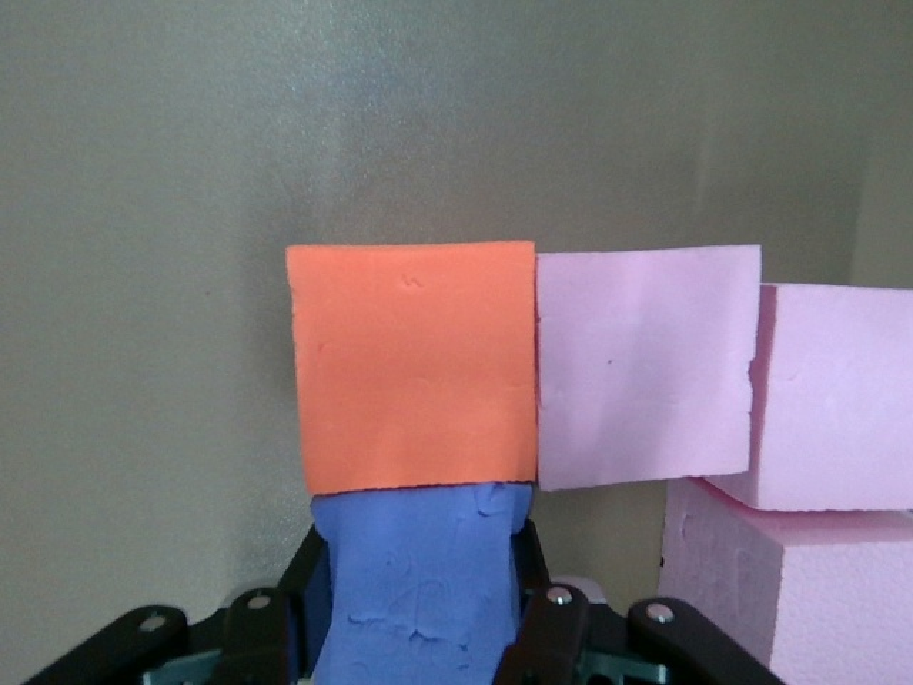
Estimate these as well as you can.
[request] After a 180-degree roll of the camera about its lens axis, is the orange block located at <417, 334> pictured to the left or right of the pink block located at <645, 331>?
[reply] Right.
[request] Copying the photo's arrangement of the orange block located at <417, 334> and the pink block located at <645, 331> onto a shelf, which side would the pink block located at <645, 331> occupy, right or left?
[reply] Right.
